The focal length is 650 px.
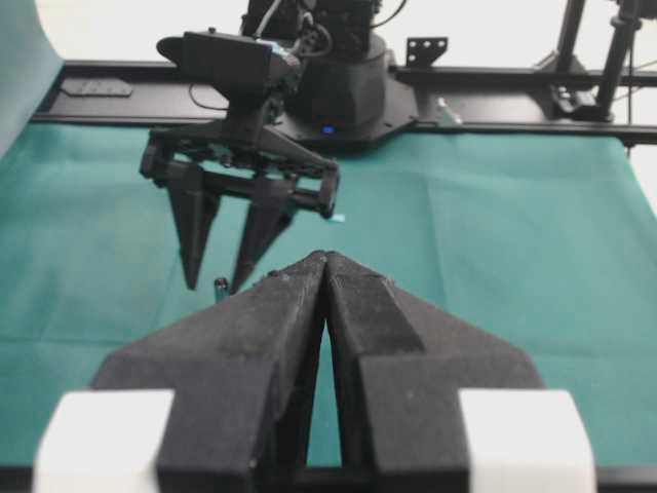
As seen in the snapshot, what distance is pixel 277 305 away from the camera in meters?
0.083

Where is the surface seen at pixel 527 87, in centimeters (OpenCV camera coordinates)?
(27.4, -20.1, 85.0)

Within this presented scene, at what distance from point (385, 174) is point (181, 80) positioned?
0.333 meters

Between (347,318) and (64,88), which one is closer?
(347,318)

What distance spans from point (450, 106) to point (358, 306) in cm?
75.6

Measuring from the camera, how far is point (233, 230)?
2.004ft

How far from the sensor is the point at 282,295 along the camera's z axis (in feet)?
0.291

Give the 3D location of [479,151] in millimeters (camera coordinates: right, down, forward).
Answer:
(180, -100, 721)

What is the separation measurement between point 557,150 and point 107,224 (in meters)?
0.484

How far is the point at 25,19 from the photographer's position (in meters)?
0.743

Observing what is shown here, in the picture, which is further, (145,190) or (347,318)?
(145,190)

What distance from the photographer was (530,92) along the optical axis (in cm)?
83.9

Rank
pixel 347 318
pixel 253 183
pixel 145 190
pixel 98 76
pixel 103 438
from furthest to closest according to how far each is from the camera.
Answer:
pixel 98 76
pixel 145 190
pixel 253 183
pixel 347 318
pixel 103 438

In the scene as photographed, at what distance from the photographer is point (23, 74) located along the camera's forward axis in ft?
2.432

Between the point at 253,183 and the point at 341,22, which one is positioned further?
the point at 341,22

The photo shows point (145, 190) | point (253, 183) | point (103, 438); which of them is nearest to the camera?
point (103, 438)

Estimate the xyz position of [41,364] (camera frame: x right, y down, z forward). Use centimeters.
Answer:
(-20.1, 8.9, 47.6)

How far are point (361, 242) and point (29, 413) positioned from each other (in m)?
0.303

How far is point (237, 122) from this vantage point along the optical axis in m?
0.432

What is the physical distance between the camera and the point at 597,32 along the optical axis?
0.932 metres

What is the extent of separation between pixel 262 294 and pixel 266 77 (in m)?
0.338

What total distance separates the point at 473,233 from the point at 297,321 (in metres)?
0.545

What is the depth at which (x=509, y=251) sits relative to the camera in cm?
58.4
